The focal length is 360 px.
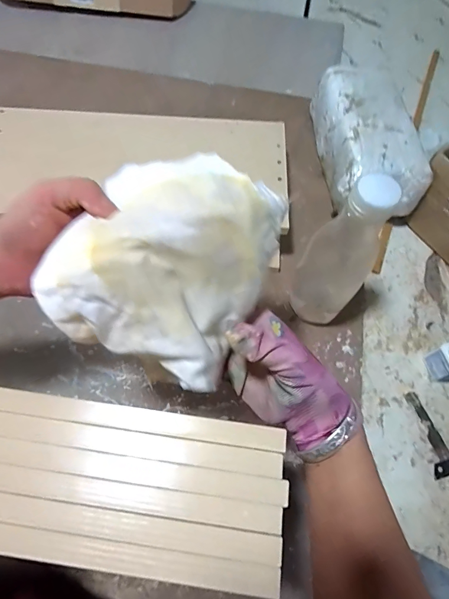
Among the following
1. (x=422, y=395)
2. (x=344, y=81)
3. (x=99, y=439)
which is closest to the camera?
(x=99, y=439)

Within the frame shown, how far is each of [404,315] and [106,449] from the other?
0.451 metres

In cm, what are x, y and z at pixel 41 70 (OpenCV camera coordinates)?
(-36.6, -45.7, 71.6)

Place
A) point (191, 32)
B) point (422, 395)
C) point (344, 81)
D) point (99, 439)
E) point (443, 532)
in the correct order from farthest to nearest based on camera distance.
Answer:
point (191, 32) → point (344, 81) → point (422, 395) → point (443, 532) → point (99, 439)

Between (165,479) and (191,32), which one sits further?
(191,32)

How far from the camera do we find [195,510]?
0.221 meters

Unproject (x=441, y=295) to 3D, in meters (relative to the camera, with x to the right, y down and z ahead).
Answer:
(0.325, -0.006, 0.539)

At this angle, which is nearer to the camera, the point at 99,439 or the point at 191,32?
the point at 99,439

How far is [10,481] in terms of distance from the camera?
0.226m

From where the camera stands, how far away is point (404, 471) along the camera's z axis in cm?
43.0

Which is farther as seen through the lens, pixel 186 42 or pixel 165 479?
pixel 186 42

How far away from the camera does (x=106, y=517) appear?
218mm

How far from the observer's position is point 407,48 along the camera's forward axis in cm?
79.6

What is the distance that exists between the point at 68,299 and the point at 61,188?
3.03 inches

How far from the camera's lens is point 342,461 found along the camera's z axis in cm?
26.6

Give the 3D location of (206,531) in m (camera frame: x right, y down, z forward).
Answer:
(-0.011, 0.140, 0.216)

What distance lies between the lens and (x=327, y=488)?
0.263 metres

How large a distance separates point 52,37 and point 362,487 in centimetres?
103.1

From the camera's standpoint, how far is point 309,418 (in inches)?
10.91

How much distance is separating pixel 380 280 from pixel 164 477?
1.451 ft

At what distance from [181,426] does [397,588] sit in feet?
0.548

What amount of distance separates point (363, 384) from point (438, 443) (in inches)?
4.27

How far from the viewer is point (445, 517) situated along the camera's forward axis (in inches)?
16.15
